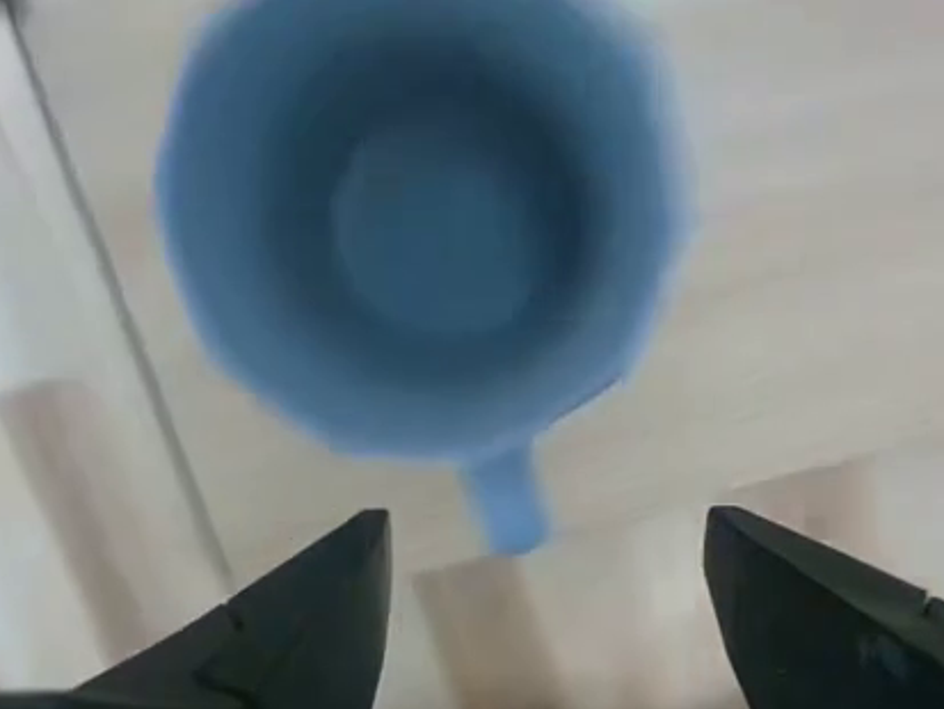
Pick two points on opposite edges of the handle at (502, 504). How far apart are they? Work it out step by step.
True span: about 1.4 cm
Opposite edges: (475, 511), (539, 495)
Apparent span = sqrt((539 - 475)^2 + (511 - 495)^2) = 66 px
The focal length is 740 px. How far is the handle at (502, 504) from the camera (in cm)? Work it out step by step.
Depth = focal length * true span / apparent span = 740 * 1.4 / 66 = 15.7 cm
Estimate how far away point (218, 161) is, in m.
0.135
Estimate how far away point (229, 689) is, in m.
0.059
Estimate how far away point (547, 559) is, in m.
0.286
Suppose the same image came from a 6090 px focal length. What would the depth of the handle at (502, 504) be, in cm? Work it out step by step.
Depth = focal length * true span / apparent span = 6090 * 1.4 / 66 = 129.2 cm
